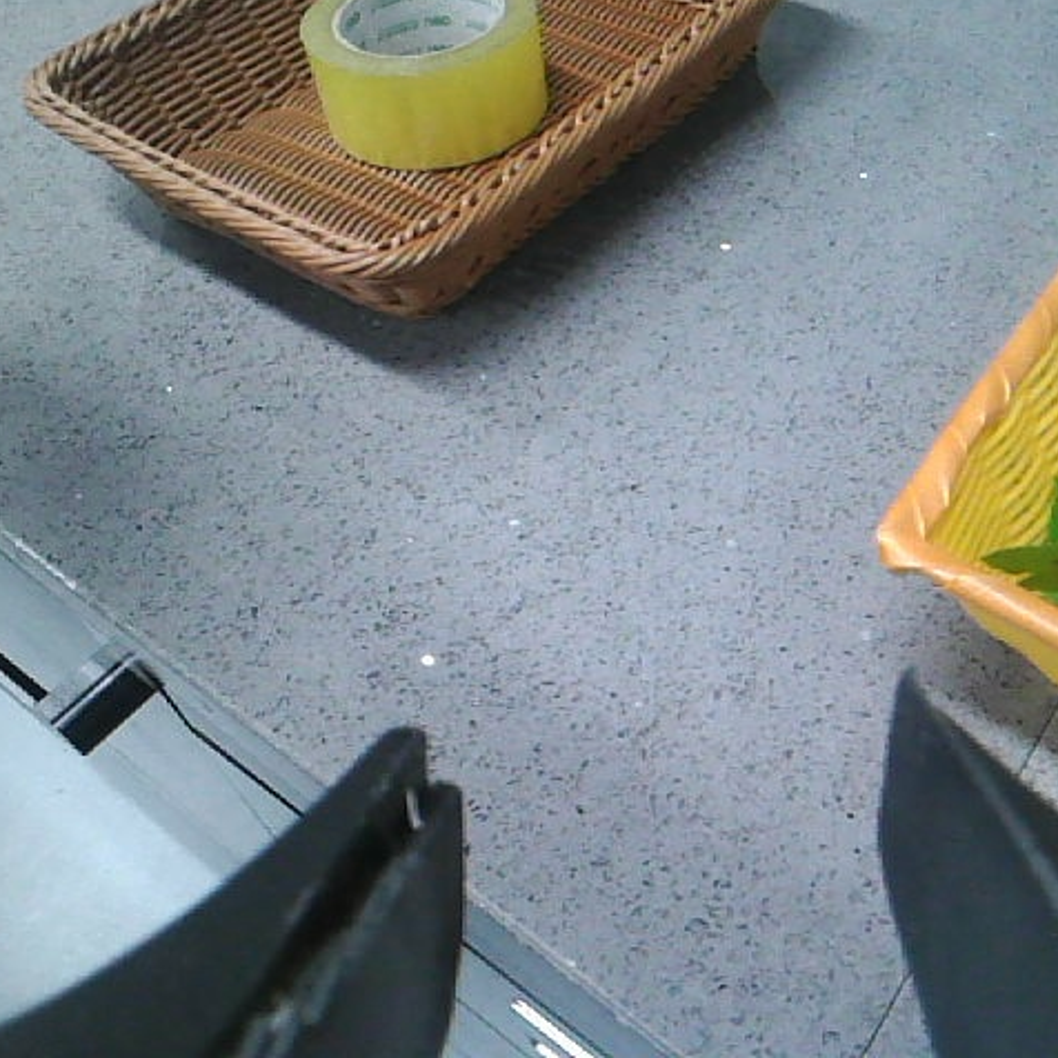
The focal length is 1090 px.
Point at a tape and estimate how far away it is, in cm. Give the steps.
Position in the image: (430, 78)
Edges: (316, 80), (545, 80)
Apparent size = 545 - 316 = 229 px
Real size ≈ 10.6 cm
Depth = focal length * real size / apparent size = 1090 * 10.6 / 229 = 50.5 cm
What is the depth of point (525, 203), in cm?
44.6
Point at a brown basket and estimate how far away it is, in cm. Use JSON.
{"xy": [192, 92], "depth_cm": 54.7}
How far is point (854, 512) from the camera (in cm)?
40.0
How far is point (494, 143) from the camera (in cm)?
52.5
